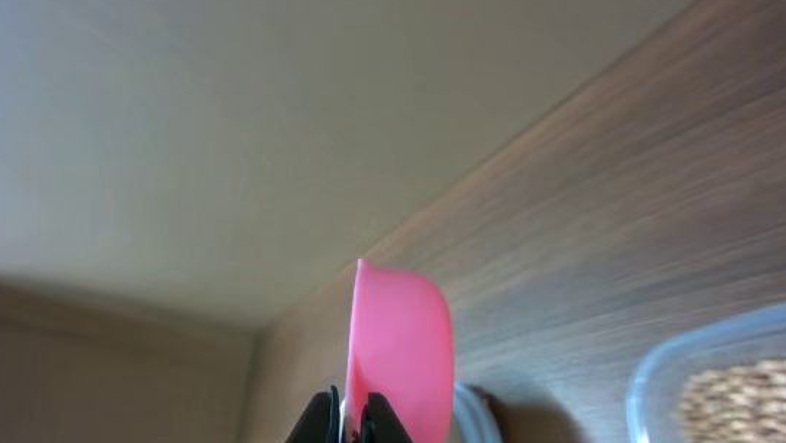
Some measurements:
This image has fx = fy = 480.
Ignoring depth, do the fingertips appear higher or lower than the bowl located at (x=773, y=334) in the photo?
Lower.
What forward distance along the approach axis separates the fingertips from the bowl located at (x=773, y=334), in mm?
116 mm.
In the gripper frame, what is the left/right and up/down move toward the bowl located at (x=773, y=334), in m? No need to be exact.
Right: 0.20 m, down: 0.06 m.
